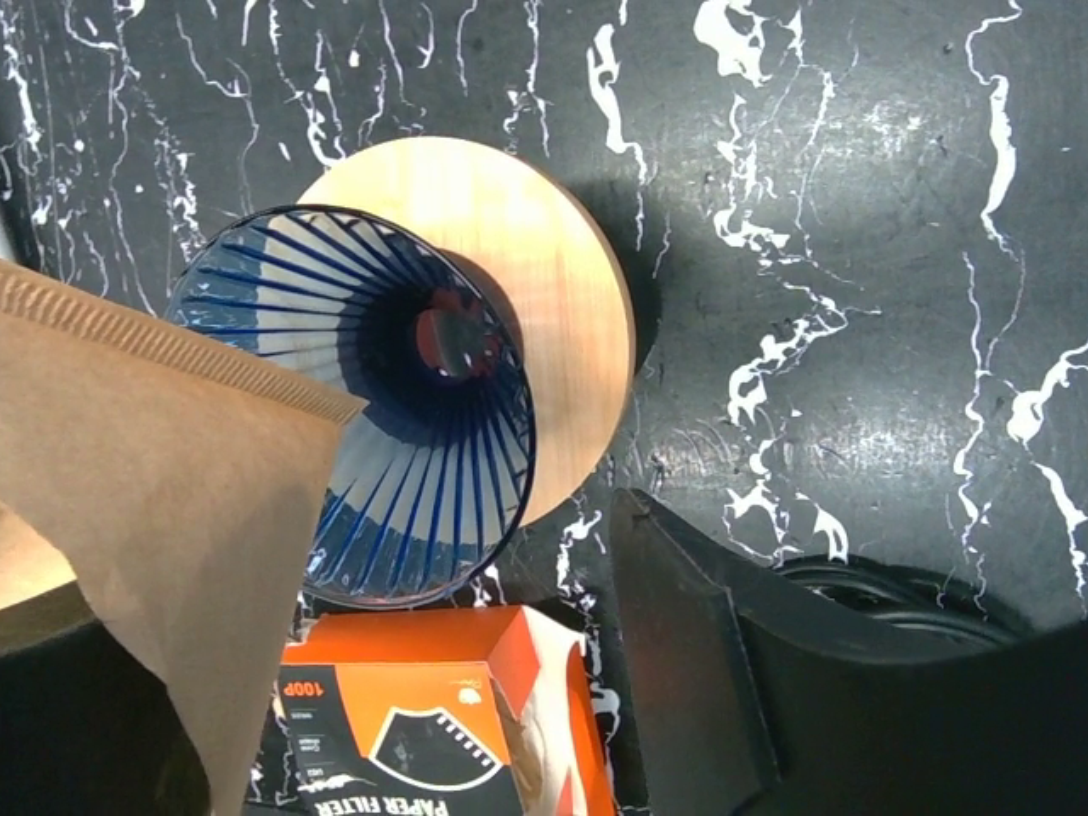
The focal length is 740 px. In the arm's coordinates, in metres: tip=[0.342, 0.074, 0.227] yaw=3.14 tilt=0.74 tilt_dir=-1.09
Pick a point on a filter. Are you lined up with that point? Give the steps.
Filter: pixel (413, 476)
Where the gripper would land if lowered vertically: (546, 426)
Gap right in the picture ~ -0.035 m
Gap up in the picture ~ -0.015 m
Picture right, in the arm's axes = (cos(yaw), sin(yaw)) = (cos(3.14), sin(3.14)) = (-1.000, 0.002)
Picture up, in the arm's axes = (-sin(yaw), cos(yaw)) = (-0.002, -1.000)
Move = gap right * picture right + gap up * picture up = -0.035 * (-1.000, 0.002) + (-0.015) * (-0.002, -1.000) = (0.035, 0.015) m
Goal = tip + move = (0.342, 0.074) + (0.035, 0.015) = (0.377, 0.089) m
Distance to move = sqrt(0.035**2 + 0.015**2) = 0.038 m
Lined up (within 0.02 m)? 0.038 >= 0.02, so no
